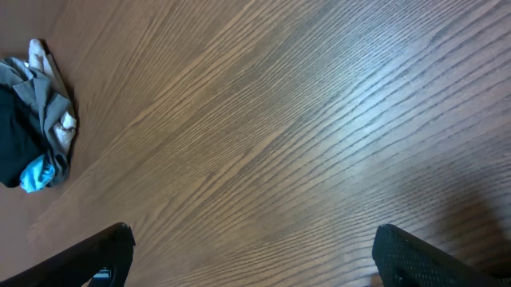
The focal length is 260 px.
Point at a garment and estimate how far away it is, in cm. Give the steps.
Position in the image: (37, 174)
Endpoints: (23, 188), (49, 163)
Apparent size = √((49 - 23)² + (188 - 163)²) = 36 px
Actual size ≈ 8.6 cm
Depth = focal length · actual size / apparent size = 260 · 8.6 / 36 = 62.1 cm
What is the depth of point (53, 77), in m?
0.602
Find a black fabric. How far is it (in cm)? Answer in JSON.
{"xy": [24, 146], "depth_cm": 54.0}
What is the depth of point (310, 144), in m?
0.299
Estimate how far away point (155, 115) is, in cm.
44.6
